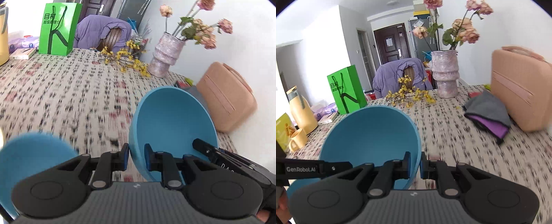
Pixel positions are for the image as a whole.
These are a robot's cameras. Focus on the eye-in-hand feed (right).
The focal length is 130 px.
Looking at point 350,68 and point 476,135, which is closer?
point 476,135

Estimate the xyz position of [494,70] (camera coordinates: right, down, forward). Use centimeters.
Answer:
(34.3, -23.4, 43.6)

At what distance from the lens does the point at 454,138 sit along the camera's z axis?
388 mm

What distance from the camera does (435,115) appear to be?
0.523 metres

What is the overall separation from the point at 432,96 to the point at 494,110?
0.391 metres

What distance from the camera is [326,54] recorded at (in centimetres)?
227.6

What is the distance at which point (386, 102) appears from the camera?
0.754 m

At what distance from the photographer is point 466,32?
0.360 meters

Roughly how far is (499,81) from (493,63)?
0.274 feet

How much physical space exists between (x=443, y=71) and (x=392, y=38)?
4783mm

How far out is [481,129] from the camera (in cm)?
39.0

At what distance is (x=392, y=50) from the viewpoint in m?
4.370

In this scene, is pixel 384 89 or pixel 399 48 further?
pixel 399 48

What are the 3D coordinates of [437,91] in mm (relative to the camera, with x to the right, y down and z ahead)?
(125, -179, 664)

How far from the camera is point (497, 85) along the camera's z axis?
0.443m

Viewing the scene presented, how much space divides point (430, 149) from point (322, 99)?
378.9cm

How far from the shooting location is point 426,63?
100.36 inches

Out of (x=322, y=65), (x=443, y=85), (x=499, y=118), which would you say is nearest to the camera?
(x=499, y=118)

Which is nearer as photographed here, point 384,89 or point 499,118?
point 499,118

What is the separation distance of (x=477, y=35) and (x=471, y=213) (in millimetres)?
527

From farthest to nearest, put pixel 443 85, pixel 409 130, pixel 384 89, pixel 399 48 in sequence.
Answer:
1. pixel 399 48
2. pixel 384 89
3. pixel 443 85
4. pixel 409 130

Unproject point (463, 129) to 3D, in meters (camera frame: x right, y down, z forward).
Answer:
(0.168, 0.016, 0.415)

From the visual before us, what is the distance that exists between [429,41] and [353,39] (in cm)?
199.1
